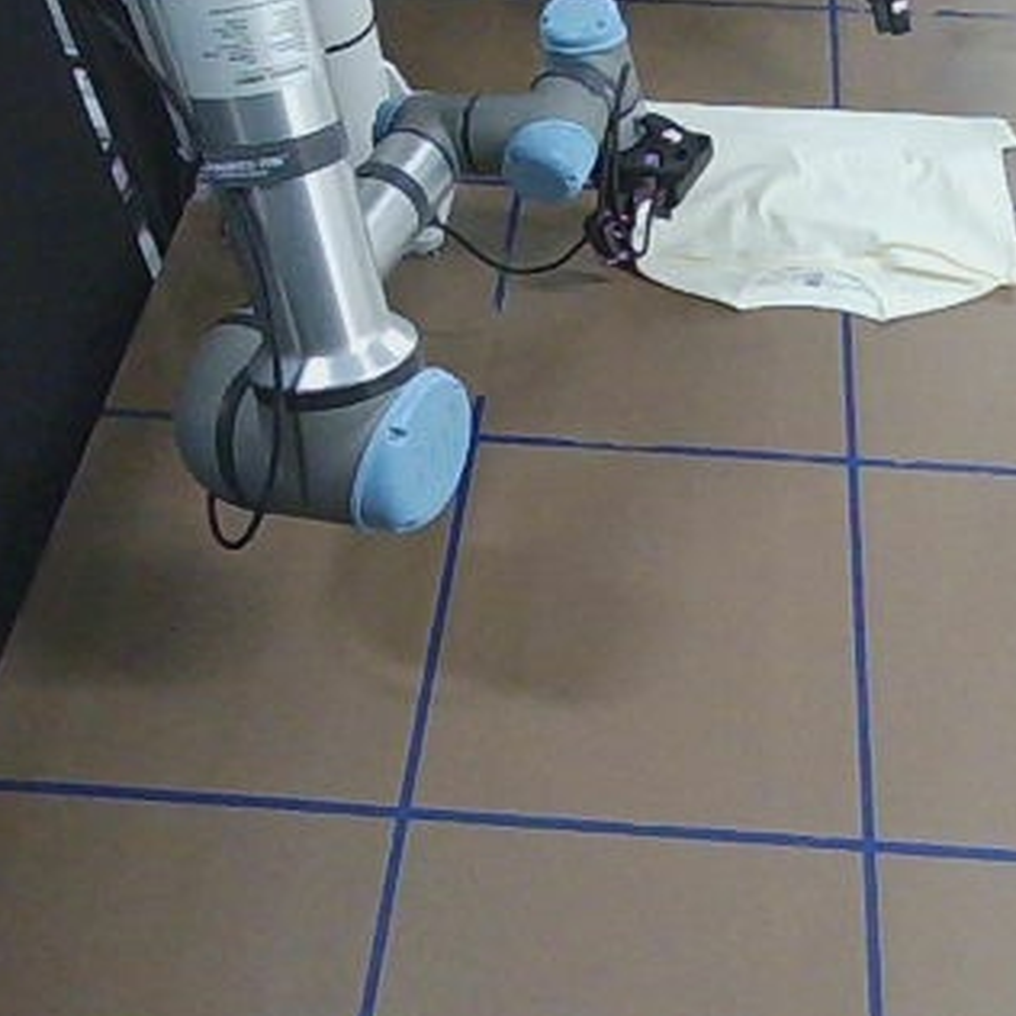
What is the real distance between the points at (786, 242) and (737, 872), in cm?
74.5
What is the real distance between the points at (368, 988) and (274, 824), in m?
0.161
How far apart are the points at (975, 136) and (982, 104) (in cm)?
9.9
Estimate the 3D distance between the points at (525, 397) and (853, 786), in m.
0.533
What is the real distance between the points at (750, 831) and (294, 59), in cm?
69.8
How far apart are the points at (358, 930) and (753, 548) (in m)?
0.501
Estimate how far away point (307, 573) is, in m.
1.155
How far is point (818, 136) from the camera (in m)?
1.501
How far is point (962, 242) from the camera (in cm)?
140.6
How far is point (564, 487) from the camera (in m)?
1.216
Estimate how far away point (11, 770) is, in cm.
104.1
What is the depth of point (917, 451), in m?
1.241
